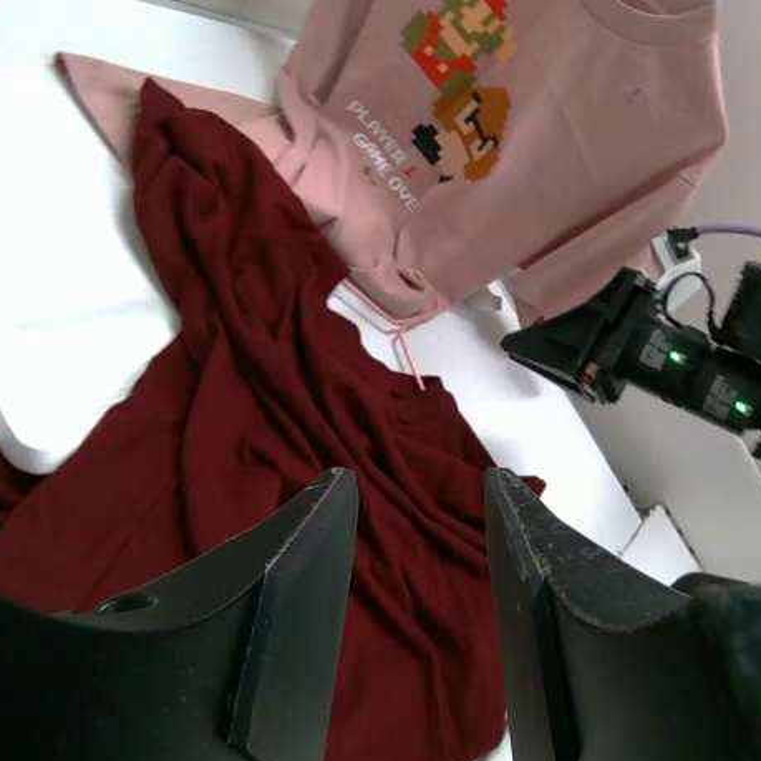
fingertips—the t-shirt at [266, 397] distance (inches)?
12.9 in
